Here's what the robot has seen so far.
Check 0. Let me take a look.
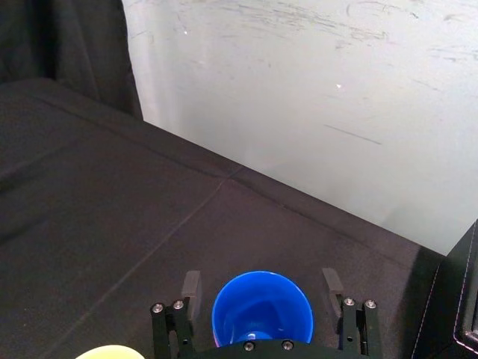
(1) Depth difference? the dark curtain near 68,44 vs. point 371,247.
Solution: 36.5 cm
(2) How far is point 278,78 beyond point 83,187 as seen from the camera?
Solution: 22.1 cm
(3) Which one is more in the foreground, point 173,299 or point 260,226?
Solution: point 173,299
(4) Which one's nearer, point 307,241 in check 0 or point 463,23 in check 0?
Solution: point 307,241 in check 0
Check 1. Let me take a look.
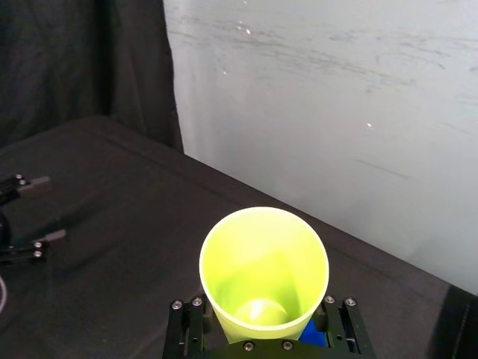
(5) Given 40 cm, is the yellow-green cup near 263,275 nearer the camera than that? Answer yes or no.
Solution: yes
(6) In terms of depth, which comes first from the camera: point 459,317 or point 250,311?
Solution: point 250,311
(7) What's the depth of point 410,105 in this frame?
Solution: 52.7 cm
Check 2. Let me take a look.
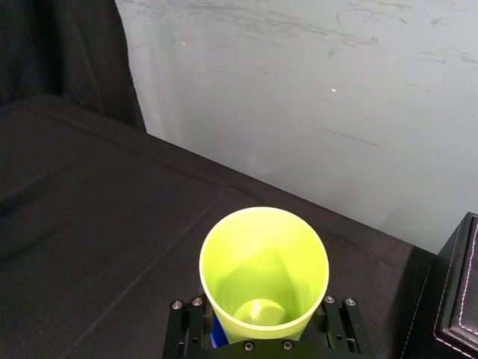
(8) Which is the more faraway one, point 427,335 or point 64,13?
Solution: point 64,13
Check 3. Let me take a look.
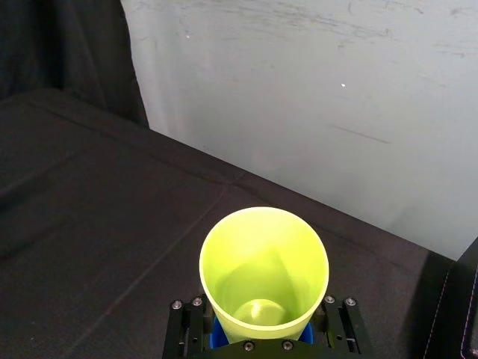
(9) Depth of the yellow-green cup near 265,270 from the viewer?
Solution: 18.0 cm
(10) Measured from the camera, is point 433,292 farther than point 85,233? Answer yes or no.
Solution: no
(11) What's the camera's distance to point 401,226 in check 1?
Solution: 66.2 cm
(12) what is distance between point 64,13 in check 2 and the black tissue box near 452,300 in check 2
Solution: 87.0 cm
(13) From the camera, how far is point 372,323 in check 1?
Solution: 32.8 cm
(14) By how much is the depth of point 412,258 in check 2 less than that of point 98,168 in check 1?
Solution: 24.8 cm
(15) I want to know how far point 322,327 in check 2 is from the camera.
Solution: 15.3 cm
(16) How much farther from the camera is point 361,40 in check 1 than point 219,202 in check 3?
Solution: 13.4 cm
